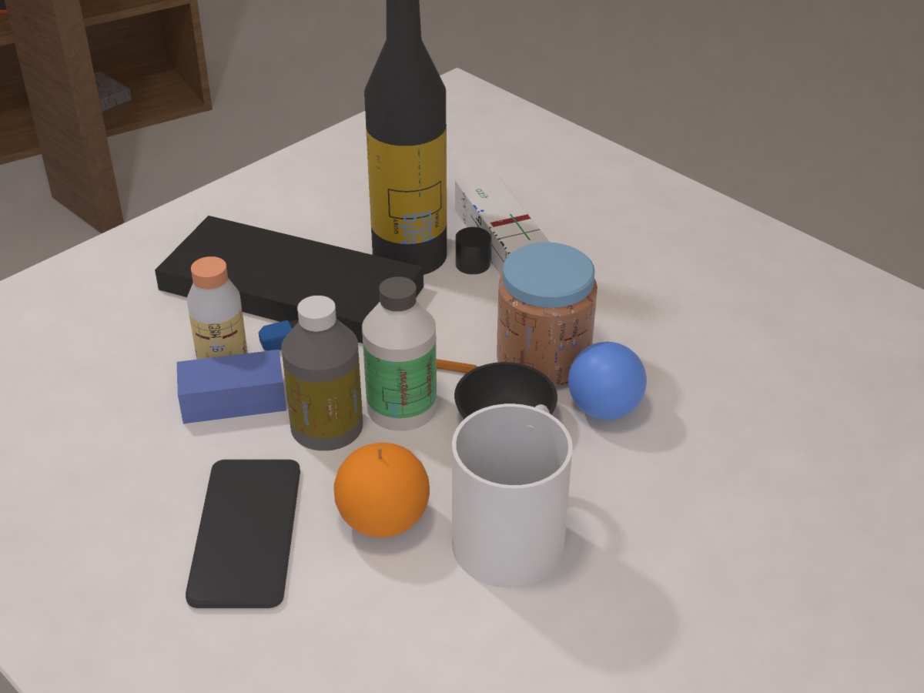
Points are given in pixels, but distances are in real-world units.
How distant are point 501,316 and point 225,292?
0.24 meters

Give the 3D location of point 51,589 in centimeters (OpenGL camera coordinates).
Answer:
(-31.1, -18.4, -95.6)

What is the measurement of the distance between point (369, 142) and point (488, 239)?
0.512 feet

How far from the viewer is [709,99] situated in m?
2.94

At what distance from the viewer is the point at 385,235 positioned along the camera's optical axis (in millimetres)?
1236

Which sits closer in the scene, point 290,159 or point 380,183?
point 380,183

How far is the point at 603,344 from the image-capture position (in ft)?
3.54

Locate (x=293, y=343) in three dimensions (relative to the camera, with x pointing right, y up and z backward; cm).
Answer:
(-13.6, 0.2, -101.9)

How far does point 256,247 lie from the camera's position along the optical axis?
125.3cm

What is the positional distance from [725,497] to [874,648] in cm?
17.2

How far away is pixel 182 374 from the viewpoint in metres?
1.09

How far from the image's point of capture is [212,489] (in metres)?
1.02

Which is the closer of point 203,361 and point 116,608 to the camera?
point 116,608

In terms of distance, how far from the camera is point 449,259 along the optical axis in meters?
1.28

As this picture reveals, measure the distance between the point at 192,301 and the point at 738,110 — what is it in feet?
6.79

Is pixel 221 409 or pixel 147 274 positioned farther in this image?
pixel 147 274

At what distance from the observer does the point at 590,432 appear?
3.575 ft
